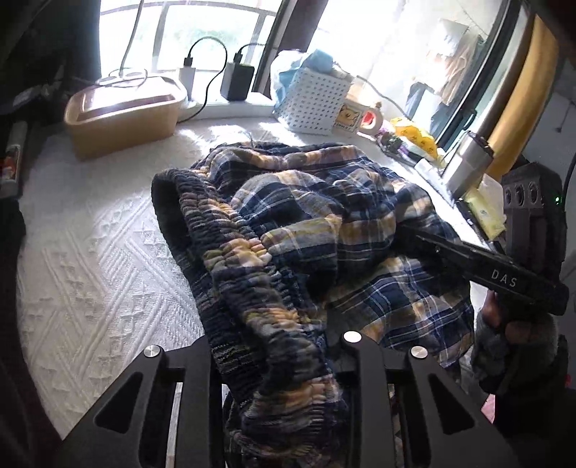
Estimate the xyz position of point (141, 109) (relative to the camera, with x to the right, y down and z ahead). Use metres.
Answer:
(-0.161, -0.144, 0.177)

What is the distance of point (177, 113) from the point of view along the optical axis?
0.22 meters

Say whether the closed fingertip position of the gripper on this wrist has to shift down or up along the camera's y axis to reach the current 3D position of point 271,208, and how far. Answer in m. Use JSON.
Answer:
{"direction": "up", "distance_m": 0.047}

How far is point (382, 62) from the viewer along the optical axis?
147.4cm

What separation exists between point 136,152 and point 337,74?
1.029ft

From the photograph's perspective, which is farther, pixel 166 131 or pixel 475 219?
pixel 475 219

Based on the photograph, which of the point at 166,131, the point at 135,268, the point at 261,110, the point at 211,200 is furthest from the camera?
the point at 261,110

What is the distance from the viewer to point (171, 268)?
14.5 cm

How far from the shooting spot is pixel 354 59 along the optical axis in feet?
5.11

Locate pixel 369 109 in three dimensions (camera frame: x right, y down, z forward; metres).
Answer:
(0.175, -0.268, 0.383)

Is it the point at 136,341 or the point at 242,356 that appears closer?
the point at 242,356

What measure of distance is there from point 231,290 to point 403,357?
0.217ft

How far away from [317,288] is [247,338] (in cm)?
3.7

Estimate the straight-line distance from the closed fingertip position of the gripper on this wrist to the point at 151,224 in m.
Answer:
0.12

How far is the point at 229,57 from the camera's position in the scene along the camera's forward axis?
0.27 metres

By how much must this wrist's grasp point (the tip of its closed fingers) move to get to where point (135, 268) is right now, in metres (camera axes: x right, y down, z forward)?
(-0.109, -0.013, 0.003)

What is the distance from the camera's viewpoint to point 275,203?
0.09 m

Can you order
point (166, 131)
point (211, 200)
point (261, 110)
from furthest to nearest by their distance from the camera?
point (261, 110) > point (166, 131) > point (211, 200)

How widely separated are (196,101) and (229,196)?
293 mm

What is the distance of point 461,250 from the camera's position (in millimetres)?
117

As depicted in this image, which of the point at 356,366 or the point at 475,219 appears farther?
the point at 475,219

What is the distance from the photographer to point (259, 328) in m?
0.06

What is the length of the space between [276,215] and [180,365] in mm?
69

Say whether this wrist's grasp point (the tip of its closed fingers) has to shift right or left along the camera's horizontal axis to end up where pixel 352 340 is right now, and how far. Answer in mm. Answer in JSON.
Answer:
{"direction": "right", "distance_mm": 24}

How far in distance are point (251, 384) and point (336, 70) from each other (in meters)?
0.39

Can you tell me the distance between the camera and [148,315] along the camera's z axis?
118mm

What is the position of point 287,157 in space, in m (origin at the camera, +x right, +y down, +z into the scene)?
(0.001, -0.053, 0.138)
